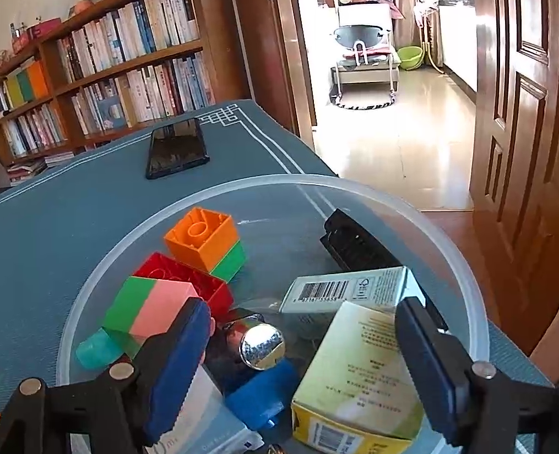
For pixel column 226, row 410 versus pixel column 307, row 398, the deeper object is pixel column 226, row 410.
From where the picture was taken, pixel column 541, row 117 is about 556 mm away.
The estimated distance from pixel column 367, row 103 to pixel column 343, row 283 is 2912 mm.
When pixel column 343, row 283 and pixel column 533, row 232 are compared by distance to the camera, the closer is pixel column 343, row 283.
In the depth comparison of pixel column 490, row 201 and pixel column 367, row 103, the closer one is pixel column 490, row 201.
